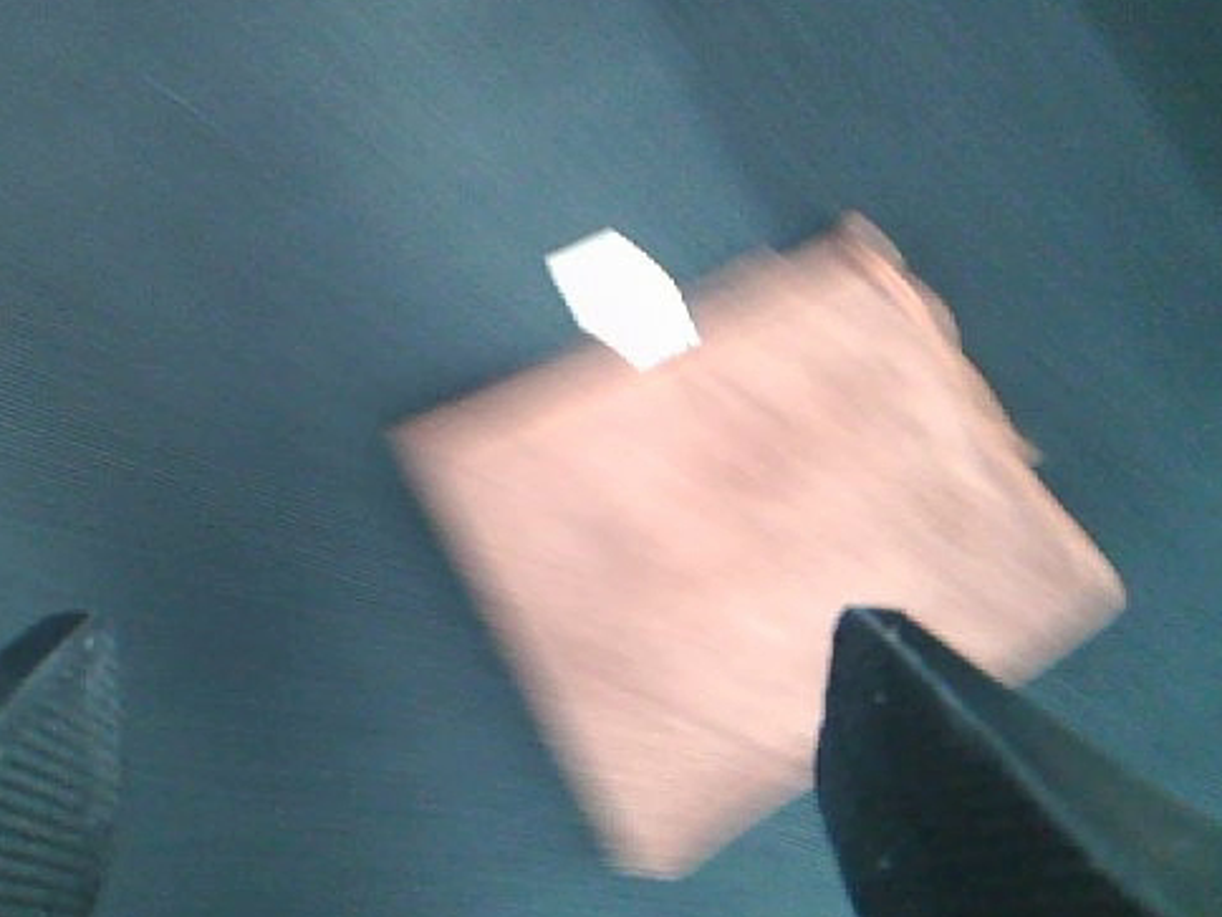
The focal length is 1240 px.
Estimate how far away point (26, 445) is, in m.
0.411
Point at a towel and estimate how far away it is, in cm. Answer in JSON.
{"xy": [756, 539], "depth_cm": 42.8}
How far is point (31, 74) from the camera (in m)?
0.428
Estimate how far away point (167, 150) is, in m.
0.437
